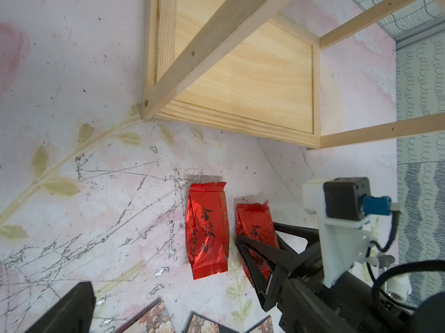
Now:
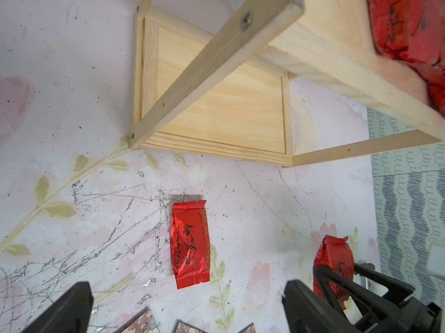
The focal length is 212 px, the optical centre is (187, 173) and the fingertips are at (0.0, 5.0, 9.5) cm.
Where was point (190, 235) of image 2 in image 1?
[208, 221]
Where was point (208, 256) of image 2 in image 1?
[226, 244]
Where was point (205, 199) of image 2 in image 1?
[225, 181]
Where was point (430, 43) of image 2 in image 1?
out of view
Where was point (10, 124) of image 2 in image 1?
[0, 82]
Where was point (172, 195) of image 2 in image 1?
[188, 175]
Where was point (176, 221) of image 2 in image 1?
[193, 205]
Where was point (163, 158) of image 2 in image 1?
[179, 132]
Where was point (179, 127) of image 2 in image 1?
[198, 96]
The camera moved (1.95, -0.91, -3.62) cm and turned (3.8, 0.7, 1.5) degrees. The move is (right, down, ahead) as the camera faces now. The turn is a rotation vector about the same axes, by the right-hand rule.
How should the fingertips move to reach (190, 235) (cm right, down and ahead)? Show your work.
In image 1: (208, 221)
Lens distortion: small
Corrected for the turn = (208, 221) rotated by (-3.8, -0.7, -1.5) degrees = (207, 235)
Disparity in x = 207 - 190 = 17 px
Pixels from centre = 207 - 187 = 20 px
Depth = (focal length * move right - pixels from centre * move ahead) / disparity = (212 * 1.95 - 20 * (-3.62)) / 17 = (413.4 - (-72.4)) / 17 = 485.8 / 17 = 28.6 cm
Right of the camera: about 0.3 cm
Down from the camera: about 7.9 cm
From the fingertips = (right, down, depth) - fingertips = (0.3, 7.9, 28.6) - (0.0, 5.0, 9.5) = (0.3, 2.9, 19.1) cm
Between the fingers? no
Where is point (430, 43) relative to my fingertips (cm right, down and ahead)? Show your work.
In image 1: out of view, so can't triangulate
Estimated depth: about 15.1 cm
Right of the camera: about 17.4 cm
Down from the camera: about -8.7 cm
From the fingertips = (right, down, depth) - fingertips = (17.4, -8.7, 15.1) - (0.0, 5.0, 9.5) = (17.4, -13.7, 5.6) cm
Between the fingers? no
